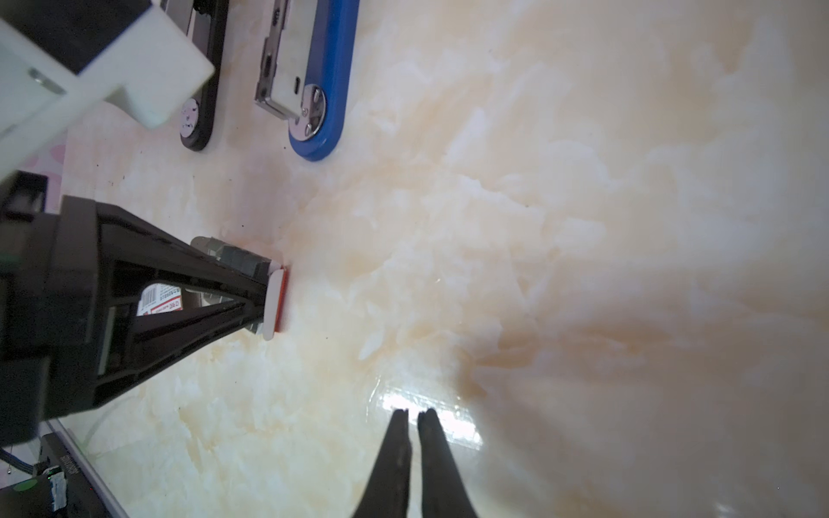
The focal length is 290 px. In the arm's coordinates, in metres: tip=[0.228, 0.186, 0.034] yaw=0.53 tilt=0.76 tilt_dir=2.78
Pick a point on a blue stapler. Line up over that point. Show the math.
Blue stapler: pixel (309, 42)
Going straight down, the gripper lands at: (443, 398)
Error right in the image ≈ -0.061 m
Error up in the image ≈ 0.157 m
Image right, in the arm's axes = (cos(yaw), sin(yaw)) = (cos(0.53), sin(0.53)) = (0.863, 0.506)
Image up, in the arm's axes = (-sin(yaw), cos(yaw)) = (-0.506, 0.863)
Move = error right × image right + error up × image up = -0.061 × (0.863, 0.506) + 0.157 × (-0.506, 0.863) = (-0.132, 0.105) m
New position = tip + move = (0.228, 0.186) + (-0.132, 0.105) = (0.096, 0.291) m
Length of the move = √((-0.132)² + 0.105²) = 0.169 m
Lined up before moving (within 0.02 m)? 0.169 ≥ 0.02, so no
